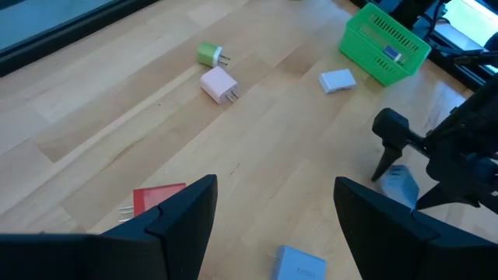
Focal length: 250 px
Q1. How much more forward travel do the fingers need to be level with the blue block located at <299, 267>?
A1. Approximately 13.2 centimeters.

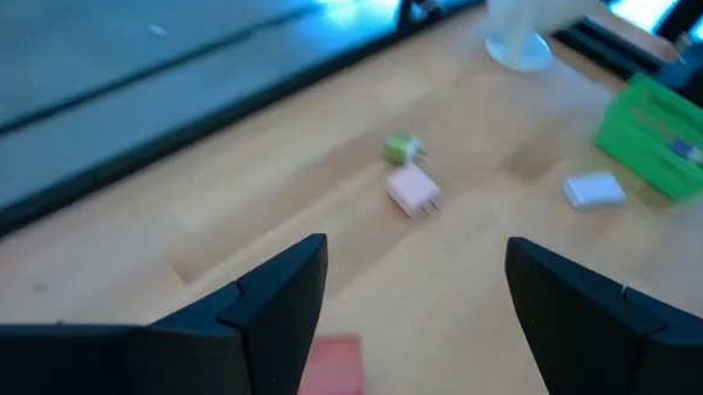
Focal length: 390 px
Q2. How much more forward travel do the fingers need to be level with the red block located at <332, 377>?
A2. Approximately 11.1 centimeters.

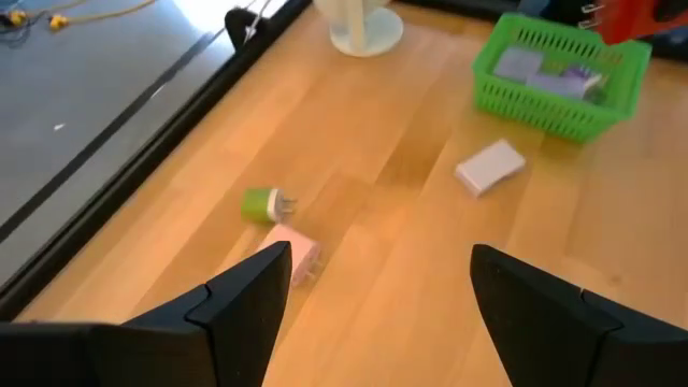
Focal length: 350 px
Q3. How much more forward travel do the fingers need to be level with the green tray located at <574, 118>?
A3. Approximately 25.5 centimeters.

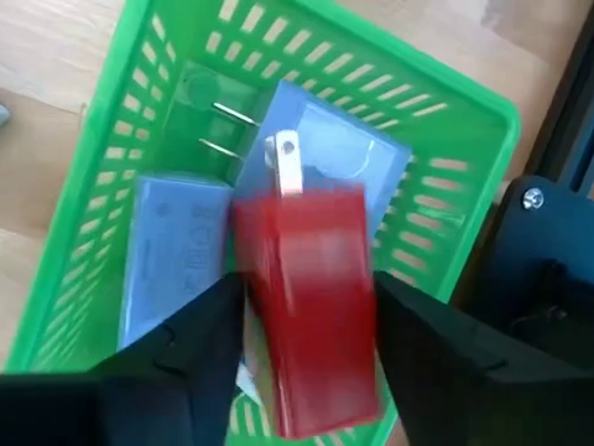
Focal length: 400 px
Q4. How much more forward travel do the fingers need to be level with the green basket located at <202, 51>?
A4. Approximately 5.2 centimeters.

